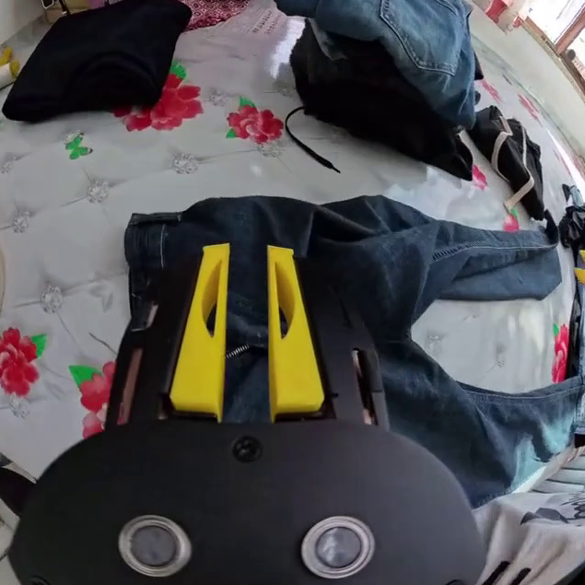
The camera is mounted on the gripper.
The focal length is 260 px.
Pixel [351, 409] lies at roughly 7 cm from the camera.
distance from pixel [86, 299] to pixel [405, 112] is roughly 51 cm
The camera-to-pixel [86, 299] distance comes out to 24 cm.
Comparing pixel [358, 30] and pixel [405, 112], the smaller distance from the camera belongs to pixel [358, 30].
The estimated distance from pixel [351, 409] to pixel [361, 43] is 39 cm.
